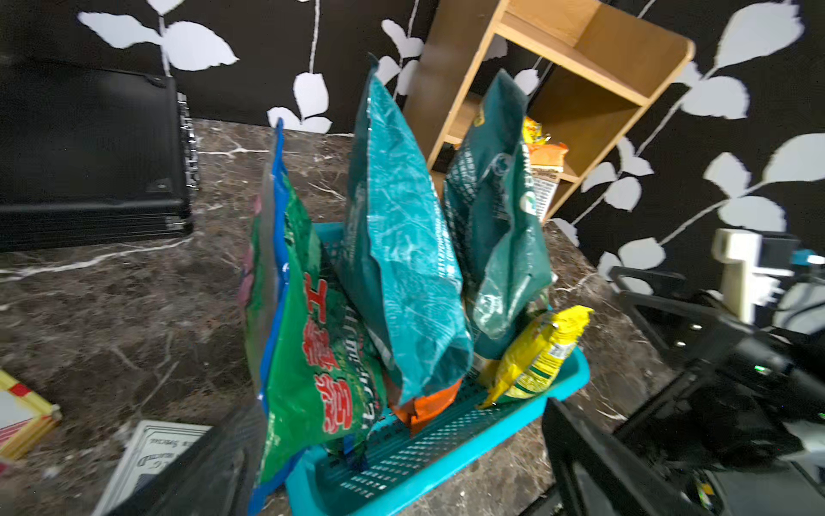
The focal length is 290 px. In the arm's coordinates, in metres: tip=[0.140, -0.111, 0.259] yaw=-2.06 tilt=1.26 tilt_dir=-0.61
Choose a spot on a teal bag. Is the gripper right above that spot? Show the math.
Teal bag: at (399, 274)
Spot straight below the gripper: (311, 501)
Offset right in the picture: about 0.000 m
Offset up in the picture: about 0.062 m
Picture right, in the arm's axes = (cos(yaw), sin(yaw)) = (cos(-2.06), sin(-2.06)) = (-0.470, -0.883)
Picture up, in the arm's axes = (-sin(yaw), cos(yaw)) = (0.883, -0.470)
Move = offset right * picture right + offset up * picture up = 0.000 * (-0.470, -0.883) + 0.062 * (0.883, -0.470) = (0.055, -0.029) m
New position = tip + move = (0.140, -0.111) + (0.055, -0.029) = (0.195, -0.140) m
Length of the move = sqrt(0.055^2 + (-0.029)^2) = 0.062 m
Lined up (within 0.02 m)? 0.062 >= 0.02, so no
